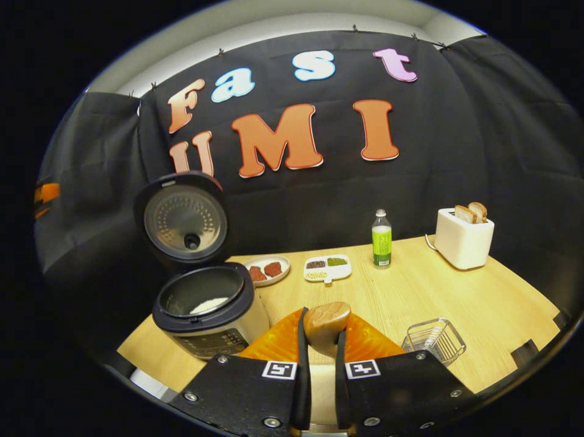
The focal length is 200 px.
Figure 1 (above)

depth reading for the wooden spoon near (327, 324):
9 centimeters.
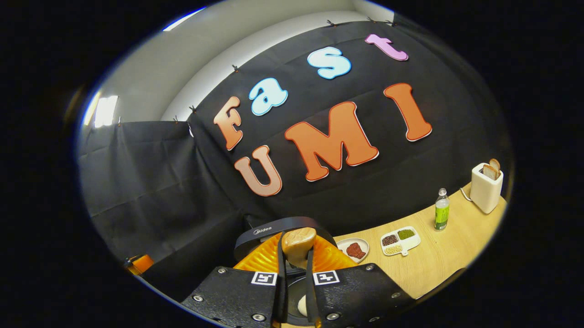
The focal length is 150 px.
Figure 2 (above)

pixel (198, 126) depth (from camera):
90 centimeters.
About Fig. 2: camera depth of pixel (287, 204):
75 centimeters.
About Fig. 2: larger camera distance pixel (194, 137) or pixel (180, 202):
Pixel (194, 137).
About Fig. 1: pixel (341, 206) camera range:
72 centimeters.
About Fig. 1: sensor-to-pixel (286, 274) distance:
60 centimeters.
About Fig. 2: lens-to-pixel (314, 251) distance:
10 centimeters.
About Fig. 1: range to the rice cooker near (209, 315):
25 centimeters.
